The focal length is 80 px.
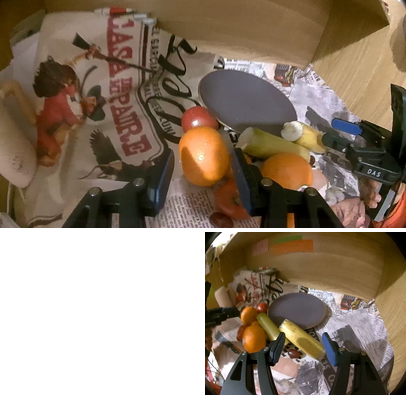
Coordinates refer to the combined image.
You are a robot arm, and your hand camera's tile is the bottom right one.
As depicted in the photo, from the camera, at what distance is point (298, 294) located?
1.068ft

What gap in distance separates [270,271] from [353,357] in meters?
0.403

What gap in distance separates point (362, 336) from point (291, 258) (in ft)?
1.361

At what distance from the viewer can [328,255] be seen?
0.743 ft

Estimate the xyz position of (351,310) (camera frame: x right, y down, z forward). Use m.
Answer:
(0.197, -0.020, 0.275)

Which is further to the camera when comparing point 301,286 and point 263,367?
point 301,286

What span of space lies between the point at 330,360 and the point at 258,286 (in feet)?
1.220

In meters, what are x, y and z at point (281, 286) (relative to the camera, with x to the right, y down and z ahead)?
(-0.098, -0.131, 0.322)

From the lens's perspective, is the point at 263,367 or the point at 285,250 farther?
the point at 285,250

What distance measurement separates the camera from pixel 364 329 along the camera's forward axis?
200 mm

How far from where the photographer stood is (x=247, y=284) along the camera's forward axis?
0.959 ft

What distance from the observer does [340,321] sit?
0.230m

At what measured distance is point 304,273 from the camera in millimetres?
317

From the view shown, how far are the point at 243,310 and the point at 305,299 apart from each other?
0.763 feet

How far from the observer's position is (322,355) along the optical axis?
0.424ft

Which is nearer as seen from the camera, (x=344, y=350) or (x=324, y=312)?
(x=344, y=350)

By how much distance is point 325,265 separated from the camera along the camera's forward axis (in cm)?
26.0
